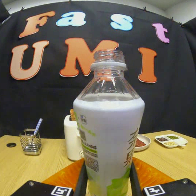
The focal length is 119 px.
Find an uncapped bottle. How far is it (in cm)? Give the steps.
Position in the image: (108, 144)
Edge pixels: (78, 132), (141, 120)
Span in pixels = sqrt((141 - 78)^2 + (132 - 120)^2) = 64 px
True span: about 5.0 cm
Distance from the camera = focal length * true span / span in pixels = 119 * 5.0 / 64 = 9.3 cm
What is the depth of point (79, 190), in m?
0.073
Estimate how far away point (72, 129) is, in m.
0.343
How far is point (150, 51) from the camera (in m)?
0.745
